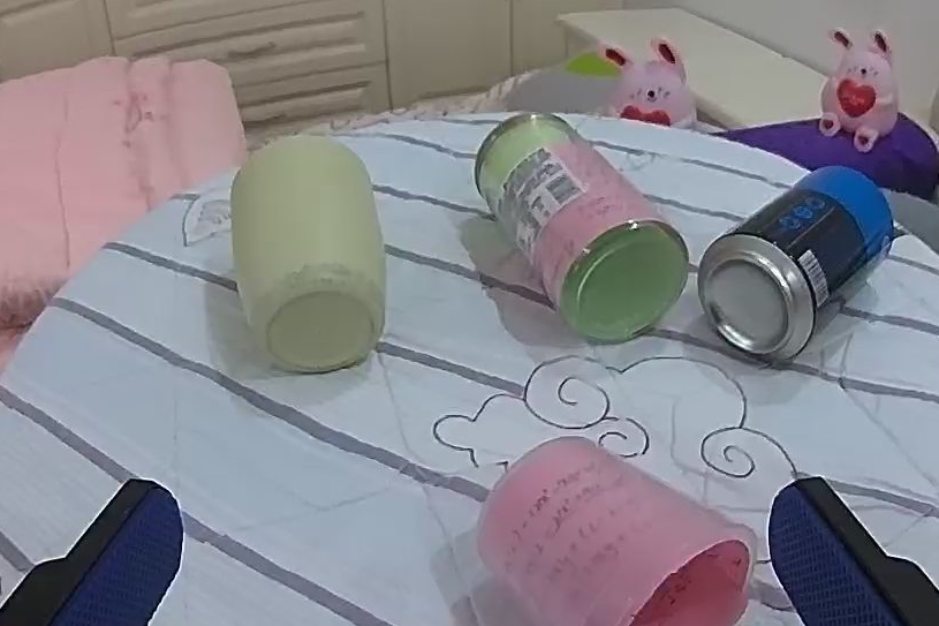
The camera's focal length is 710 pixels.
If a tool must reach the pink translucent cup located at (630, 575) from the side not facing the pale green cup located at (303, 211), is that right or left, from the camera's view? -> right
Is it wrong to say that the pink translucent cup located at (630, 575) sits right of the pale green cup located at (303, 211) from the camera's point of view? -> no
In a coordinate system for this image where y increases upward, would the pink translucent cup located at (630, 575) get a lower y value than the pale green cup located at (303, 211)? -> yes
